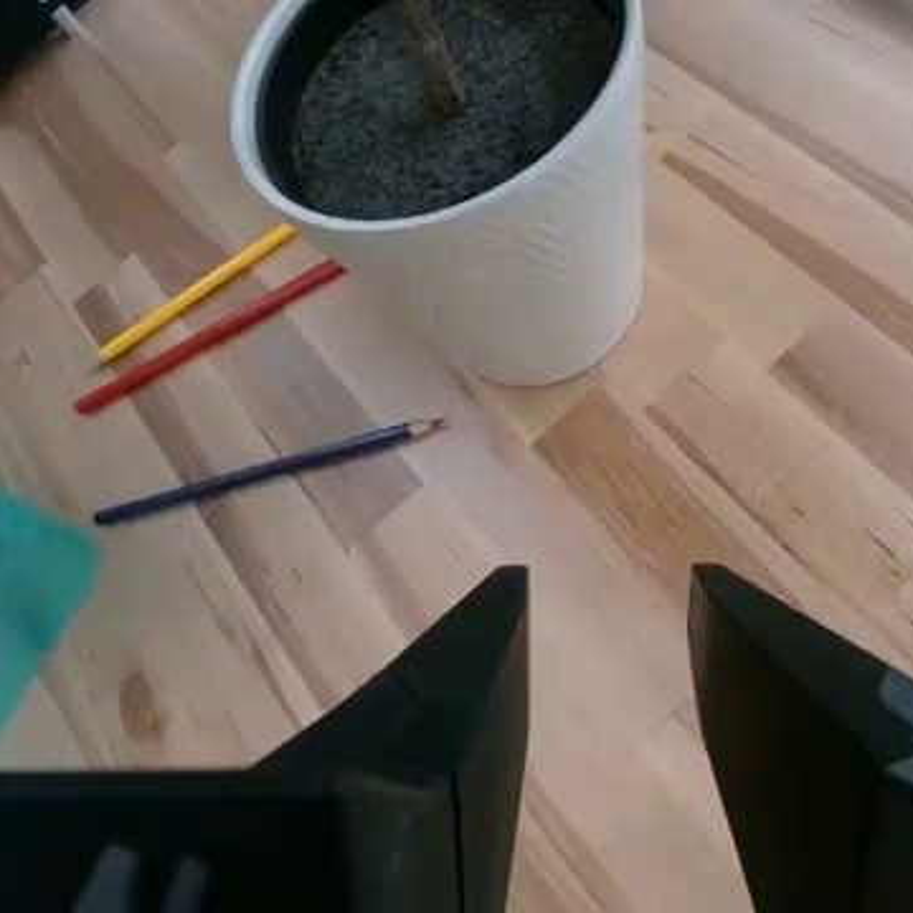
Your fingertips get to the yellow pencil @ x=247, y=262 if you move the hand 162 mm left, 2 mm up and 336 mm forward.
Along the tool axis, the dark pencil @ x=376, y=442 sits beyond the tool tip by 247 mm.
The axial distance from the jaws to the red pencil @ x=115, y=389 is 301 mm.
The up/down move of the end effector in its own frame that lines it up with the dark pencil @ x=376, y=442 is 65 mm down.
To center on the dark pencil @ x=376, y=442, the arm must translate left.
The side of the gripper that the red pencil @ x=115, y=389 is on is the left.
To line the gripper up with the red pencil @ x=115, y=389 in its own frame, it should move 225 mm left and 56 mm down.
